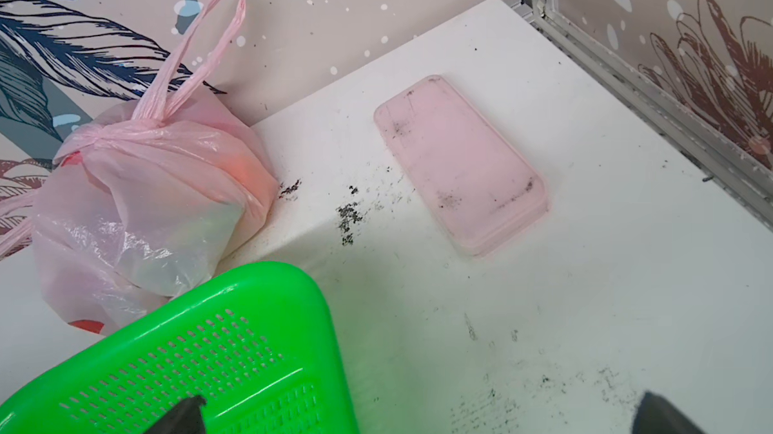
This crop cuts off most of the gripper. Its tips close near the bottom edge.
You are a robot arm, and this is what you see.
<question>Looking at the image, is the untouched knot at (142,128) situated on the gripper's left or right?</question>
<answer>left</answer>
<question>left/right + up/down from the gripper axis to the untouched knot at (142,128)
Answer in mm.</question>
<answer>256 left, 62 down</answer>
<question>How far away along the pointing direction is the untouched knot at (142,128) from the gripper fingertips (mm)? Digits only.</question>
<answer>318</answer>
